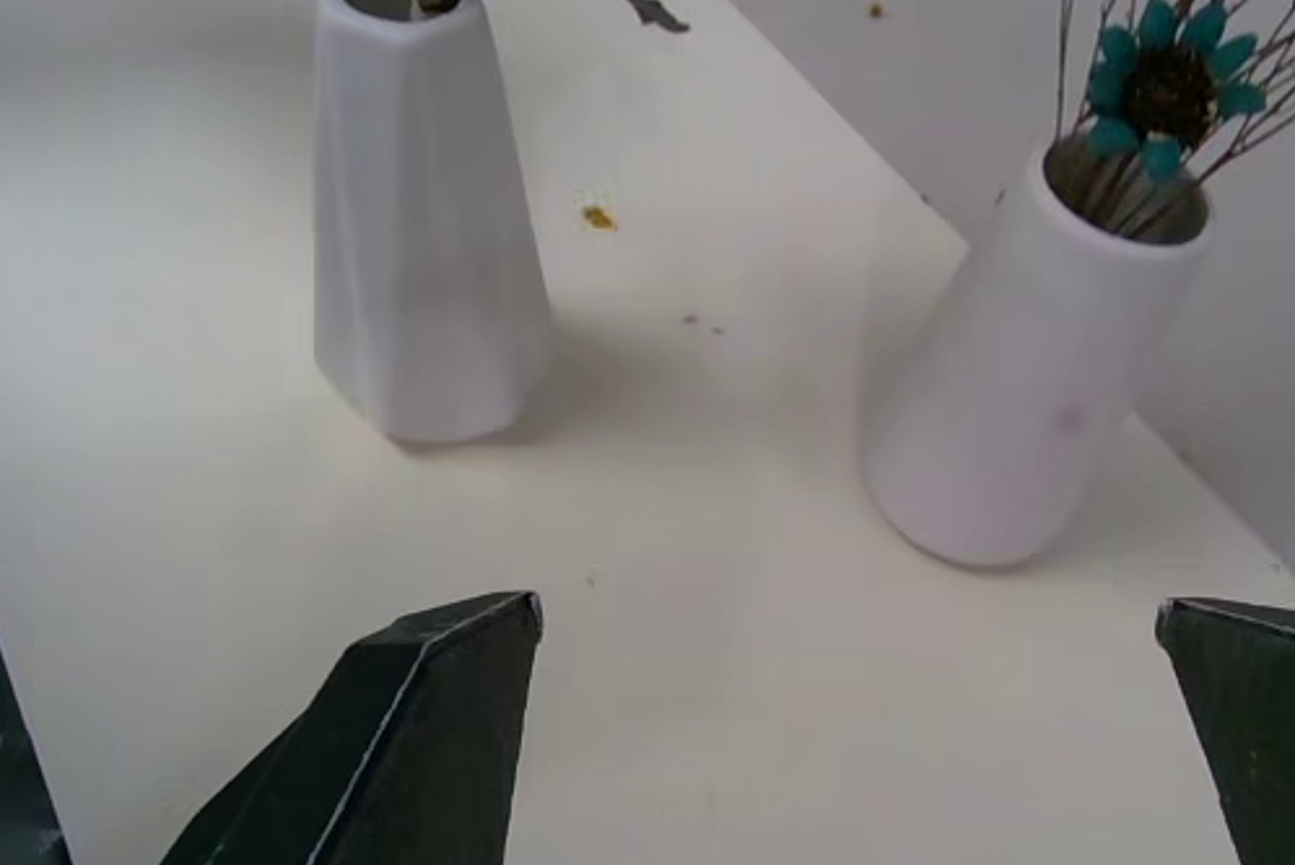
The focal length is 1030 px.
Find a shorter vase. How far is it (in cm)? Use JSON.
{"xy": [992, 424], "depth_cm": 32.1}
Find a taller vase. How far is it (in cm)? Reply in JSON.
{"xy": [432, 307], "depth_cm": 31.1}
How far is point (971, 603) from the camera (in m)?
0.375
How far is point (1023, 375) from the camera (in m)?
0.305
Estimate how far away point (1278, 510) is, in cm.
43.9
